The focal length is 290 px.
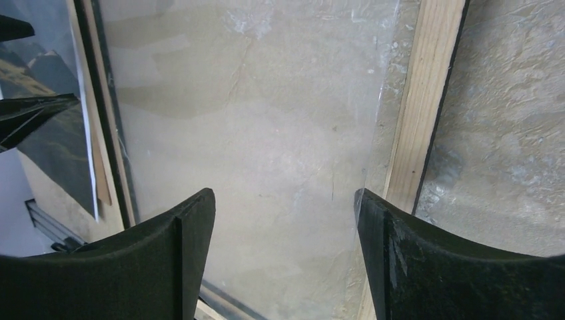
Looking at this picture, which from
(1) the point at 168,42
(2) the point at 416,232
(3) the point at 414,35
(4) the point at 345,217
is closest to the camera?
(2) the point at 416,232

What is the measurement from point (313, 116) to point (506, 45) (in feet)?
0.344

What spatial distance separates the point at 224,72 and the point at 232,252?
6.79 inches

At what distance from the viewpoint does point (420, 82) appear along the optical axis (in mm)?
140

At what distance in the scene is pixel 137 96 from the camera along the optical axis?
0.952 ft

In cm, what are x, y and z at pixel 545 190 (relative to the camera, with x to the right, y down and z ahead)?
(12.3, 1.2, 13.6)

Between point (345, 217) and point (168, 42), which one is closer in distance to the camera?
point (345, 217)

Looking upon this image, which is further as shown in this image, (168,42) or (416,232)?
(168,42)

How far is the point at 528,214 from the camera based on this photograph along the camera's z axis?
14.3 cm

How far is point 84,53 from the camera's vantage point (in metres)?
0.315

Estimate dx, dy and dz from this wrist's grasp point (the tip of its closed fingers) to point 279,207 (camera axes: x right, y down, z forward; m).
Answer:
(-0.005, 0.019, 0.084)

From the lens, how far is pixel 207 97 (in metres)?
0.238

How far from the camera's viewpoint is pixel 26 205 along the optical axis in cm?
65.6

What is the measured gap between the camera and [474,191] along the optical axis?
6.03 inches

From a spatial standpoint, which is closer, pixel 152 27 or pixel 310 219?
pixel 310 219

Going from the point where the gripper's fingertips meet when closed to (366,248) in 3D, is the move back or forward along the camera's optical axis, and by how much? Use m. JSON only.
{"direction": "back", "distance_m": 0.021}

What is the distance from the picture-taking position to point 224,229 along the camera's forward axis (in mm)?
283

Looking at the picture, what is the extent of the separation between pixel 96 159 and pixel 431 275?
0.427 meters

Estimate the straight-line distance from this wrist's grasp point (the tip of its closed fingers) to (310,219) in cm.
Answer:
7.7

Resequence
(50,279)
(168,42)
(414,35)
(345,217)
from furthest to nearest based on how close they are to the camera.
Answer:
(168,42) > (345,217) > (414,35) > (50,279)

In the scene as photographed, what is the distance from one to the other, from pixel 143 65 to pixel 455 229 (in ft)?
0.940

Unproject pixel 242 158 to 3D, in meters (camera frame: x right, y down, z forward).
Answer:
(-0.037, -0.005, 0.238)

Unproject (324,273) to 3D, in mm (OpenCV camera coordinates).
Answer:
(29, 87, 231)

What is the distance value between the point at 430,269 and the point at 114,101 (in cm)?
34.8

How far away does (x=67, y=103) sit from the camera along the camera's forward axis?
0.965ft

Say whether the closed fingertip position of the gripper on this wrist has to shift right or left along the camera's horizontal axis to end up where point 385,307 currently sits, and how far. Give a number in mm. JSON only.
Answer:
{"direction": "right", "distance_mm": 37}

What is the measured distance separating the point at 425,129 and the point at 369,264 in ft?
0.240
